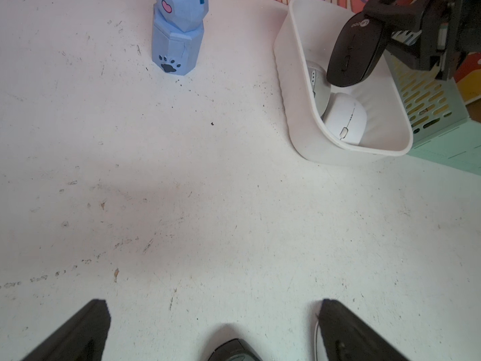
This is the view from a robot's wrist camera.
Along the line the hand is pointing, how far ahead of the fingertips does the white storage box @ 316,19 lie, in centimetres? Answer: 37.3 cm
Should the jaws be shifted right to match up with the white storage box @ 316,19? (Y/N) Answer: Y
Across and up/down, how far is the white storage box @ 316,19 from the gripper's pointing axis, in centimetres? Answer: Right by 16.6 cm, then up by 14.7 cm
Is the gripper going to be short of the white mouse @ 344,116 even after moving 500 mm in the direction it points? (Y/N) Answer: N
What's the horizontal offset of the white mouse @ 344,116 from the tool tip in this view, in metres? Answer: Right by 0.189 m
